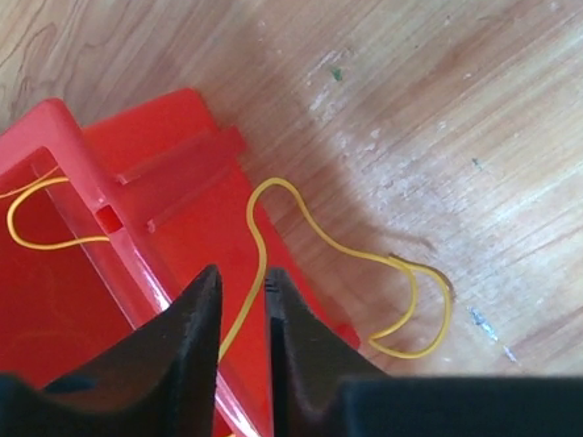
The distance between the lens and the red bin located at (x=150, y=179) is 15.7 centimetres.
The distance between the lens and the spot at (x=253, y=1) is 19.0 centimetres.
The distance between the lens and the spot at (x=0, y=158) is 15.4 centimetres.
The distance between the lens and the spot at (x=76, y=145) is 14.3 centimetres.
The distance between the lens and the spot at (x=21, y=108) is 24.9 centimetres.
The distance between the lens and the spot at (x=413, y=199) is 19.8 centimetres.
